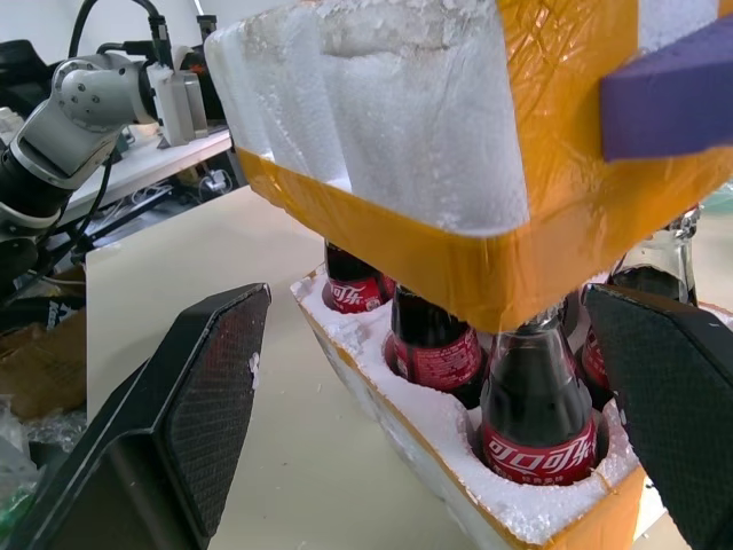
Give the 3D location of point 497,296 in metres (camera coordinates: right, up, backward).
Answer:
(0.029, -0.005, -0.097)

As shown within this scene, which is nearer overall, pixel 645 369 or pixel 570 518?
pixel 645 369

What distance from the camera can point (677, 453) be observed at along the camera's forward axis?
0.070 meters

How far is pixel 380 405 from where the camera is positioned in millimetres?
243

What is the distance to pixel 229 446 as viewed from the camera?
0.076 m

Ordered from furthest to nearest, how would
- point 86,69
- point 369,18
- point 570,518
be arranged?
point 86,69 → point 570,518 → point 369,18

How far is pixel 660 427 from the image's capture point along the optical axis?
0.245 feet

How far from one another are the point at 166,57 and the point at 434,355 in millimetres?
292

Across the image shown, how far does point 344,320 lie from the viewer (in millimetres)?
292

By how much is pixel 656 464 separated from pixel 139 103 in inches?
15.57

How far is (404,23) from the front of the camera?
0.271ft

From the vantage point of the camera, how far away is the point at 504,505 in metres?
0.158

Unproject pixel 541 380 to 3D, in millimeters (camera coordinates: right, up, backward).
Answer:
(63, -38, -158)

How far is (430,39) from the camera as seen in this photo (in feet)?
0.261

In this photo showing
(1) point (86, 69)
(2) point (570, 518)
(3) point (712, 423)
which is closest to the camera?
(3) point (712, 423)

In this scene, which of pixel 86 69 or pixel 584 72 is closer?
pixel 584 72

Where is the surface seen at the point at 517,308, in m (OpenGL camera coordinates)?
(0.034, -0.008, -0.099)

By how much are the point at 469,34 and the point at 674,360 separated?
6.3 cm

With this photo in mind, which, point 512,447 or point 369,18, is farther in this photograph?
point 512,447

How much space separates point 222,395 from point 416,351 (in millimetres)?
158

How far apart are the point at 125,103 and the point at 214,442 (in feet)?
1.212

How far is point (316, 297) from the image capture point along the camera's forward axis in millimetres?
327
